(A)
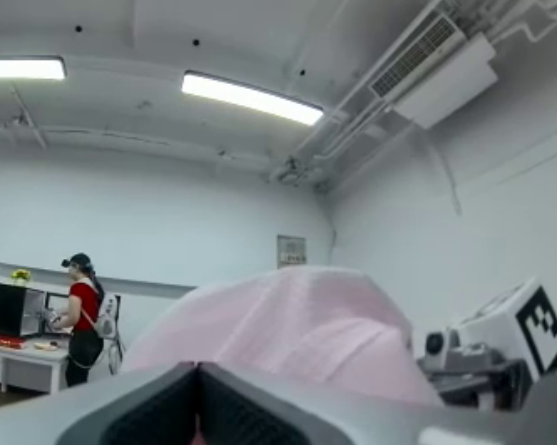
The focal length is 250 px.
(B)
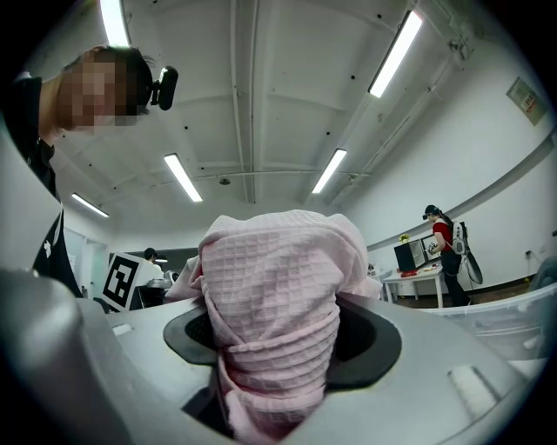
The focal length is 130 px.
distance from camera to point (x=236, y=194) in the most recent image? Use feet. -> Approximately 11.1 feet.
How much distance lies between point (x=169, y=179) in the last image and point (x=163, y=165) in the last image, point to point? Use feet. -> Approximately 1.4 feet.
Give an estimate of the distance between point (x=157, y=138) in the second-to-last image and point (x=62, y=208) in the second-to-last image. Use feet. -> Approximately 4.2 feet.
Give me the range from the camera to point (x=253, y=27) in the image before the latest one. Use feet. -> Approximately 5.9 feet.
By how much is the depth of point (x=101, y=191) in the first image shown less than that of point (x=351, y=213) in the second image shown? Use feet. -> 3.8 feet.
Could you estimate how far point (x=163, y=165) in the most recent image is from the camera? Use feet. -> Approximately 6.6 feet.
